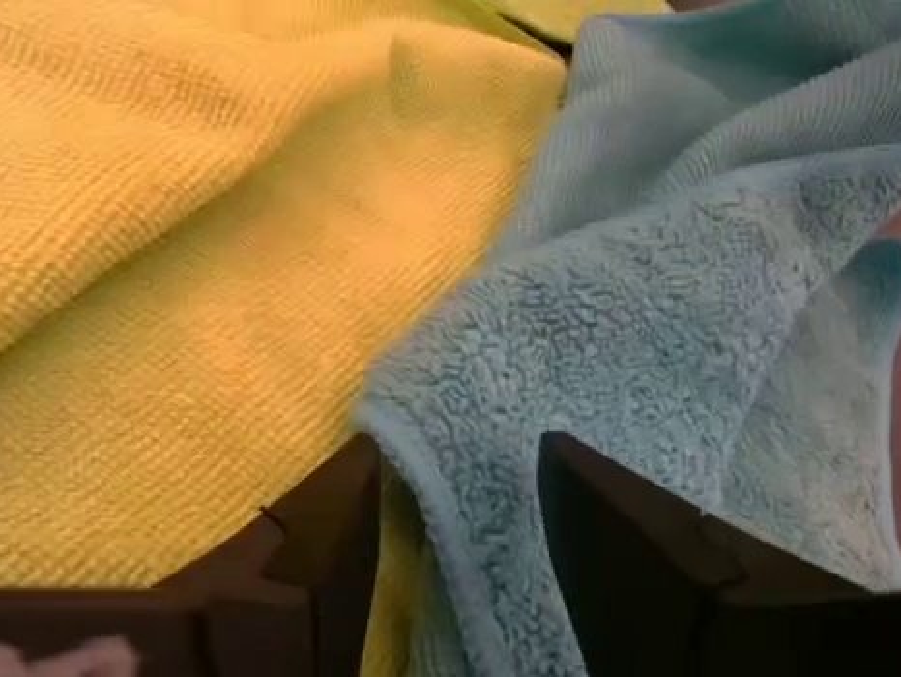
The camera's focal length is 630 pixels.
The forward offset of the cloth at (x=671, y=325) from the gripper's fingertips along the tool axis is 2.9 cm.
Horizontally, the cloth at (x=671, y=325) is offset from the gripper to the right.
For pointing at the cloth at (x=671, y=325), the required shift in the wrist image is up.
